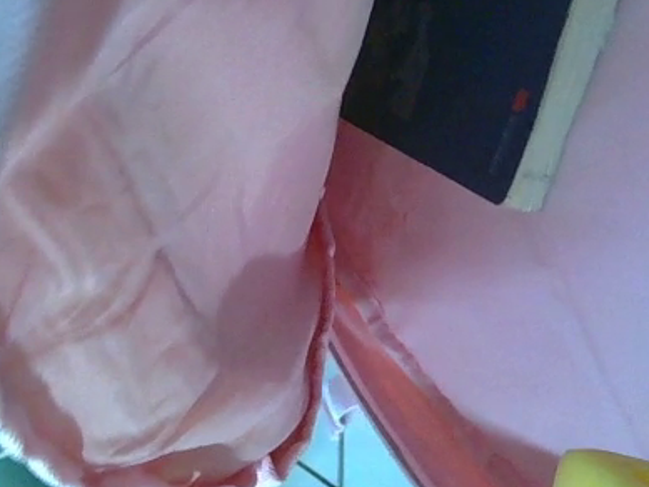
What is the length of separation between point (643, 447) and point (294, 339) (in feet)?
0.39

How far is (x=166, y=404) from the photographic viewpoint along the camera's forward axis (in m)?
0.13

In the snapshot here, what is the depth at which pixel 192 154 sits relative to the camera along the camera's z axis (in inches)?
5.15

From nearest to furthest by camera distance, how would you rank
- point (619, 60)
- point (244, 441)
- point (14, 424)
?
1. point (14, 424)
2. point (244, 441)
3. point (619, 60)

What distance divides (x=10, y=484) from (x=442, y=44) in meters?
0.66

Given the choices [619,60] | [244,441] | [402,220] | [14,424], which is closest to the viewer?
[14,424]

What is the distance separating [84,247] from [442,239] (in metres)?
0.18

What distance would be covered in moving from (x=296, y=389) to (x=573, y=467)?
10.4cm

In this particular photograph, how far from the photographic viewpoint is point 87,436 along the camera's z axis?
12.0 centimetres

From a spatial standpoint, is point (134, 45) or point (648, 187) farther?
point (648, 187)

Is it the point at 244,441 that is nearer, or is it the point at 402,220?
the point at 244,441

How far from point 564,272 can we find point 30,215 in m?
0.18

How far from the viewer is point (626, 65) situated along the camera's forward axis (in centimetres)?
20.2

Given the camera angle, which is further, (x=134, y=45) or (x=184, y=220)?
(x=184, y=220)

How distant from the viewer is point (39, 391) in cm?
10.8

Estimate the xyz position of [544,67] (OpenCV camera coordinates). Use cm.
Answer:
(6.7, -5.4, 21.0)

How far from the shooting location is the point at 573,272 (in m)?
0.23

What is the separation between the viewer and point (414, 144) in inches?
10.13

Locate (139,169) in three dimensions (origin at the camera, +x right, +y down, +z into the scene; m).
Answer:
(-0.033, -0.013, 0.116)

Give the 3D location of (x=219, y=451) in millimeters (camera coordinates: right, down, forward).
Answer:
(-26, 51, 160)

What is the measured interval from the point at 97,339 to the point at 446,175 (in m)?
0.16

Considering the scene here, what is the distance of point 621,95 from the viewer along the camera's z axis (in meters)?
0.20

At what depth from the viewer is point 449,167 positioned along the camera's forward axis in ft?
0.80
